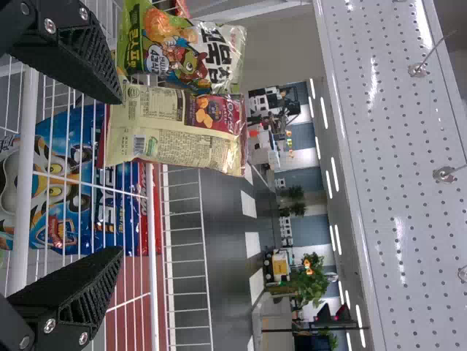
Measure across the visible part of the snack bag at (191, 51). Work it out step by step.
Physical span ≈ 22.2 cm
Opposite edges: (119, 33), (242, 64)
Span in the image = √((242 − 119)² + (64 − 33)²) = 127 px
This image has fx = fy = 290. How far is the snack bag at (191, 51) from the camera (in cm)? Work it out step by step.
Depth = focal length × physical span ÷ span in the image = 290 × 22.2 ÷ 127 = 50.7 cm
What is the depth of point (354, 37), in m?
0.490
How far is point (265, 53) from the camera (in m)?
2.110
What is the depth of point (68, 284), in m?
0.126
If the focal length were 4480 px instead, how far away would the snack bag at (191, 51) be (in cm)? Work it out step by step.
Depth = focal length × physical span ÷ span in the image = 4480 × 22.2 ÷ 127 = 783.1 cm
